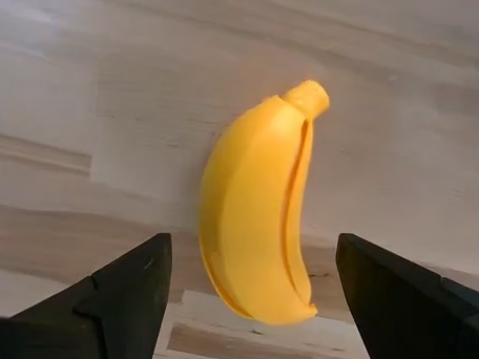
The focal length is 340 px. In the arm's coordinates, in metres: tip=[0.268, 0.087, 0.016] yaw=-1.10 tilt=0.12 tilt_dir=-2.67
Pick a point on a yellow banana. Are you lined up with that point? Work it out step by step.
Yellow banana: pixel (258, 219)
Where the gripper would land: (261, 251)
Error right in the image: about -0.001 m
Error up in the image: about 0.012 m
Image right, in the arm's axes = (cos(yaw), sin(yaw)) = (cos(-1.10), sin(-1.10)) = (0.454, -0.891)
Image up, in the arm's axes = (-sin(yaw), cos(yaw)) = (0.891, 0.454)
Move = error right * image right + error up * image up = -0.001 * (0.454, -0.891) + 0.012 * (0.891, 0.454) = (0.010, 0.006) m
New position = tip + move = (0.268, 0.087) + (0.010, 0.006) = (0.278, 0.093) m
Distance to move = sqrt(0.010^2 + 0.006^2) = 0.012 m
Lined up (within 0.02 m)? 0.012 < 0.02, so yes
